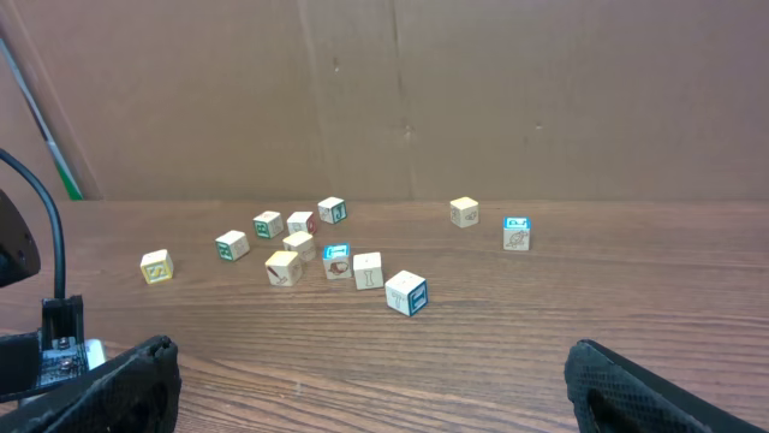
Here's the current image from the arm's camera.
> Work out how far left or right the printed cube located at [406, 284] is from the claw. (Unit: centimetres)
Estimate: 2.4 cm to the right.
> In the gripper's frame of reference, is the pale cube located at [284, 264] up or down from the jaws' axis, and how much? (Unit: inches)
The gripper's vertical error to the pale cube located at [284, 264], expressed in its own frame, is 6.7 in down.
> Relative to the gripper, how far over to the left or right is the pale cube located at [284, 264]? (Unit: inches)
Best guess: 4.6 in to the left.
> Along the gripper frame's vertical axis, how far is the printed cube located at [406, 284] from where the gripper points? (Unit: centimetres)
It's 15.4 cm down in the gripper's frame.
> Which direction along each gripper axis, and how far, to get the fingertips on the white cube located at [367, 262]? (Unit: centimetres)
Go 1.8 cm to the left, 15.9 cm down and 30.4 cm forward.
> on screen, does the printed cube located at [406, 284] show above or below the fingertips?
The printed cube located at [406, 284] appears above the fingertips in the shot.
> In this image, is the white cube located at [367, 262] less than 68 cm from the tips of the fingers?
Yes.
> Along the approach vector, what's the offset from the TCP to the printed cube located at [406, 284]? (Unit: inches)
That'd be 10.0 in.
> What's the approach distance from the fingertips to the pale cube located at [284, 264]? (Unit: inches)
12.5 in in the pointing direction.
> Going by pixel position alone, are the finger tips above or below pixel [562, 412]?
In the picture, the finger tips are above pixel [562, 412].
